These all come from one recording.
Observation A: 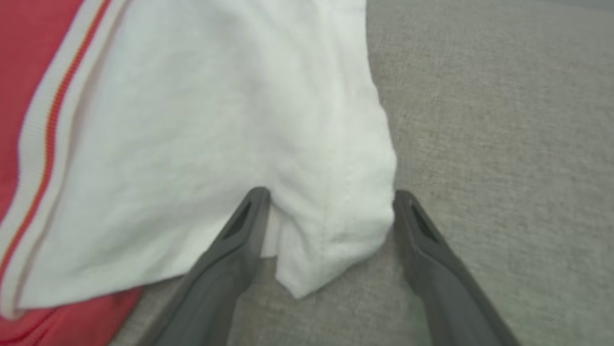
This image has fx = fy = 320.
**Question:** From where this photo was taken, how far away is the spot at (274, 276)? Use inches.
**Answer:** 3.7 inches

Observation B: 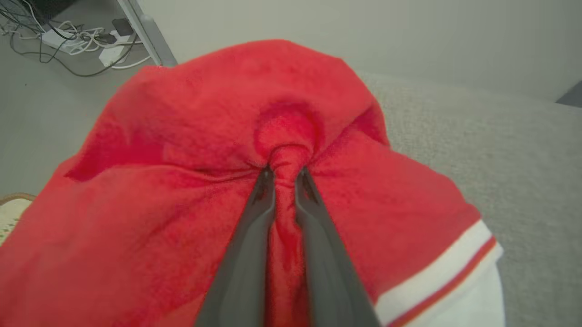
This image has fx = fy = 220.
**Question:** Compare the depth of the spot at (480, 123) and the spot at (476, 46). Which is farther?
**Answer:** The spot at (476, 46)

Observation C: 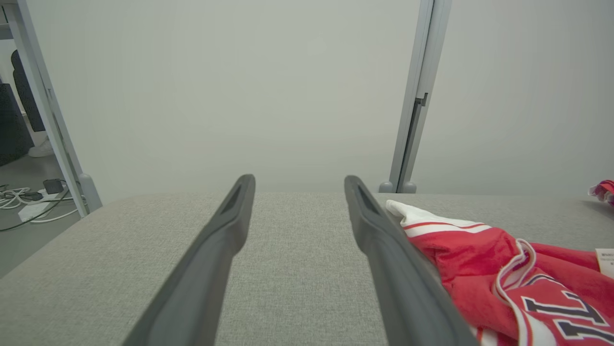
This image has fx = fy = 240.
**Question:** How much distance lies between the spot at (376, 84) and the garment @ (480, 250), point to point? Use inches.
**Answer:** 18.2 inches

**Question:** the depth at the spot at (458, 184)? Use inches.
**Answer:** 27.5 inches

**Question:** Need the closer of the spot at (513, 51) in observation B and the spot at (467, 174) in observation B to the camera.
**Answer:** The spot at (467, 174) in observation B

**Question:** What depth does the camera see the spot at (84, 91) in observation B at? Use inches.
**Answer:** 31.8 inches

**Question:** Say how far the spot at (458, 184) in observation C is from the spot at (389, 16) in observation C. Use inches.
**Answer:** 20.0 inches

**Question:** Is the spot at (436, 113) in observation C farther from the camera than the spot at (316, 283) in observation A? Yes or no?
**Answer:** Yes

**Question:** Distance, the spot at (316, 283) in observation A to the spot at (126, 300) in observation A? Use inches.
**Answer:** 2.2 inches

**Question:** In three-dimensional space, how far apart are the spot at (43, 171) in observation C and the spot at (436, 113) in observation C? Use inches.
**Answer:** 73.6 inches

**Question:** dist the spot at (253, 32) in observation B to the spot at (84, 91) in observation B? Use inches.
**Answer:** 30.0 inches

